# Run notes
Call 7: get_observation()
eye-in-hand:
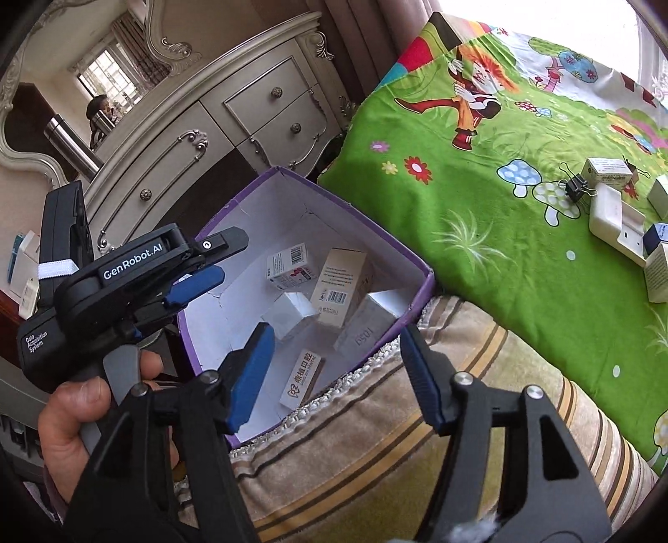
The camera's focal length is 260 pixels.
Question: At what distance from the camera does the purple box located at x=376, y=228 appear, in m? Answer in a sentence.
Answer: It's roughly 0.242 m from the lens.

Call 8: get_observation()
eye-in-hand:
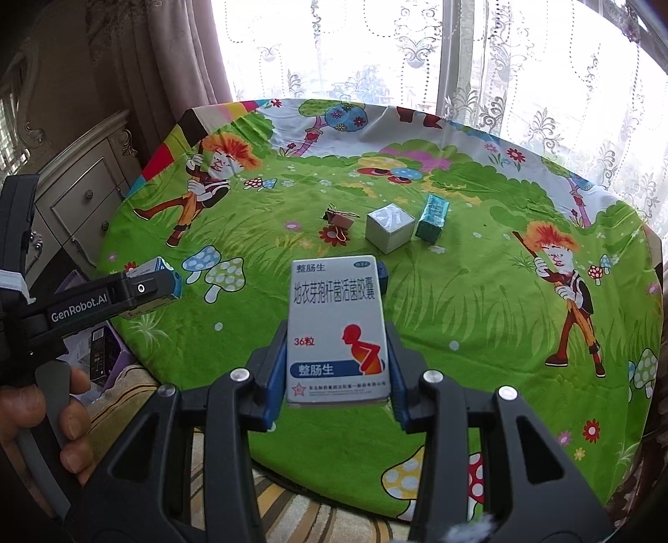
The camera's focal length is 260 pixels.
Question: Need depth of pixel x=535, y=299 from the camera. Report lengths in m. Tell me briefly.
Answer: Roughly 0.239 m.

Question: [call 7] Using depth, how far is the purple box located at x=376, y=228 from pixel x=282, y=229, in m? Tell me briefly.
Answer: About 0.246 m.

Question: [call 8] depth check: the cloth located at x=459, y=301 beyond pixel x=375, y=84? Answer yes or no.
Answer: No

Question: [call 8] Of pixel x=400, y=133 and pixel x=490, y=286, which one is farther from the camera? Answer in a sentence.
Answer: That's pixel x=400, y=133.

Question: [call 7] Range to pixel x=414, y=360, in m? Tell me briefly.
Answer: 0.092 m from the camera.

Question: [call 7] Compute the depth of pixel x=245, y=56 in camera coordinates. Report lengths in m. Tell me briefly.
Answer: Roughly 0.386 m from the viewpoint.

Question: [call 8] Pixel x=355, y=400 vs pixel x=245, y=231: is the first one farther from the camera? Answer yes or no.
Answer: No

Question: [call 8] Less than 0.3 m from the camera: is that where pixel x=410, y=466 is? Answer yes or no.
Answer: Yes

